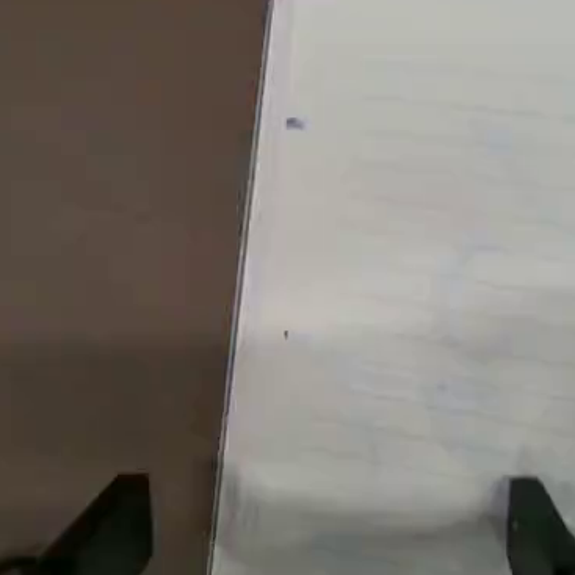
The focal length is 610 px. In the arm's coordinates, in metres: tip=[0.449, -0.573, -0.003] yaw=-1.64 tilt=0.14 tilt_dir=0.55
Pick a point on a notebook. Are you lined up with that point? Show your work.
Notebook: pixel (555, 232)
Spot straight below the gripper: (332, 486)
Gap right in the image: about 0.055 m
Gap up in the image: about 0.064 m
Image right, in the arm's axes = (cos(yaw), sin(yaw)) = (cos(-1.64), sin(-1.64)) = (-0.069, -0.998)
Image up, in the arm's axes = (-sin(yaw), cos(yaw)) = (0.998, -0.069)
Move = gap right * image right + gap up * image up = 0.055 * (-0.069, -0.998) + 0.064 * (0.998, -0.069) = (0.060, -0.059) m
Goal = tip + move = (0.449, -0.573) + (0.060, -0.059) = (0.509, -0.632) m
Length of the move = sqrt(0.060^2 + (-0.059)^2) = 0.084 m
Lined up (within 0.02 m)? 0.084 >= 0.02, so no
